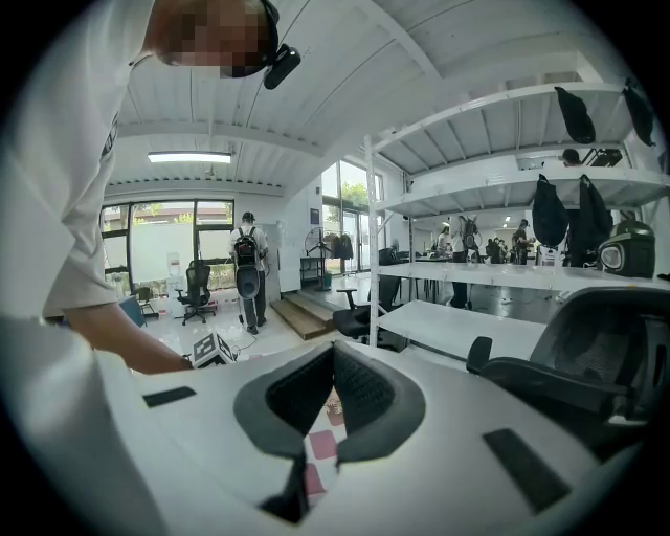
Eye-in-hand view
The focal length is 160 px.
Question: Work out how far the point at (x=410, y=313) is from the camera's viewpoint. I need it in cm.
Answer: 108 centimeters

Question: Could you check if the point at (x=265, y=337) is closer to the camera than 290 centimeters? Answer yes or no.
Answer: yes

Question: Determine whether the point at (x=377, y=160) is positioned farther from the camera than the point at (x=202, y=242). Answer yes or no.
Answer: yes

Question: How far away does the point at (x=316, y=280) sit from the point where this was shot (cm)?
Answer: 426 centimeters

